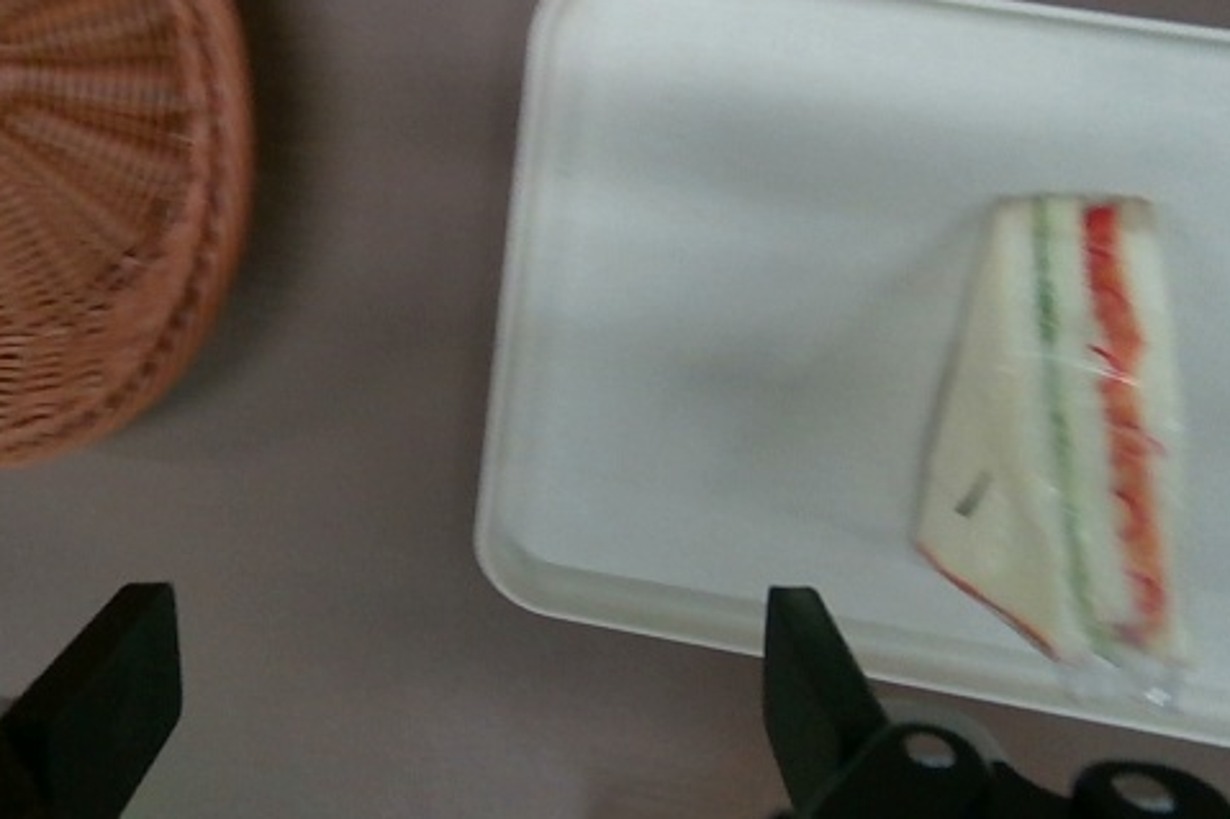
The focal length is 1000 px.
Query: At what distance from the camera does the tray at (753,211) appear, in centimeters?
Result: Approx. 35.4 cm.
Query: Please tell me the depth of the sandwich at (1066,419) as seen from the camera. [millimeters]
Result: Approx. 298 mm.
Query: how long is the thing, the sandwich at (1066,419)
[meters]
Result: Approx. 0.146 m.
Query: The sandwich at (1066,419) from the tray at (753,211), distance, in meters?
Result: Approx. 0.120 m.
